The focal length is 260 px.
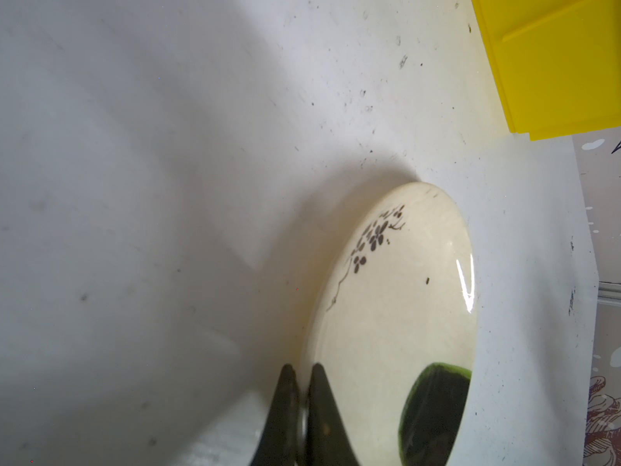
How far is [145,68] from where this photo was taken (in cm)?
7.0

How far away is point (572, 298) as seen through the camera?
0.492 m

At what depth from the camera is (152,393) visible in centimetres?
7.5

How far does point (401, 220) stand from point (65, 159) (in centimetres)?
13.5

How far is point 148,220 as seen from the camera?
0.237 ft

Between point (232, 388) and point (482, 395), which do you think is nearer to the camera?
point (232, 388)

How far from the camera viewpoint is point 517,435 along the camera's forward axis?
29.2 centimetres

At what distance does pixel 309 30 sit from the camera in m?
0.107

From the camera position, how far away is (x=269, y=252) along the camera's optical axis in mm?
98

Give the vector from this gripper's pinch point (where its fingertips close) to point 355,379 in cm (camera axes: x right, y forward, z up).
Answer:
(2.6, 3.1, -1.6)

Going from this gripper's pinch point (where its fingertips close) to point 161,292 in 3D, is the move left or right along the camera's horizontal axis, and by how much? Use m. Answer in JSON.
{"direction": "left", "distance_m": 0.039}

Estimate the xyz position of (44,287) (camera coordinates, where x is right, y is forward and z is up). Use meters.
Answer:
(-0.062, 0.059, -0.012)

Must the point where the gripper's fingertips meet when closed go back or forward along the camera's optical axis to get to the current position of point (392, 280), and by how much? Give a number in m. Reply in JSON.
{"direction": "forward", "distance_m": 0.045}

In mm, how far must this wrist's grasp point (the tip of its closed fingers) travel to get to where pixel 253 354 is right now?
18

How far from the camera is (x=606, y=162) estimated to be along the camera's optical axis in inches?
19.98

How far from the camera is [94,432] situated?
6.7cm

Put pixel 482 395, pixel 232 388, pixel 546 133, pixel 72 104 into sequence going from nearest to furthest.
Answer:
pixel 72 104
pixel 232 388
pixel 482 395
pixel 546 133

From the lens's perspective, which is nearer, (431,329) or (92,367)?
(92,367)

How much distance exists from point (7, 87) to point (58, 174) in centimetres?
1.9

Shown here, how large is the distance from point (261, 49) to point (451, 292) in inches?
6.71

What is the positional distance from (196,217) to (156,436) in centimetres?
6.1

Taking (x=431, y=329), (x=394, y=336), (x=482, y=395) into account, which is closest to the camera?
(x=394, y=336)

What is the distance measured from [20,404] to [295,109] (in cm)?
11.2

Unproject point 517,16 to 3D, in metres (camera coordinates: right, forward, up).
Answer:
(0.158, 0.204, 0.155)

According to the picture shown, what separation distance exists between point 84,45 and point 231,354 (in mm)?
93

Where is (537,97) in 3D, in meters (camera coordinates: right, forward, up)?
(0.199, 0.236, 0.112)

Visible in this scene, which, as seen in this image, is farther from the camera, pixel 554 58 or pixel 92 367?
pixel 554 58
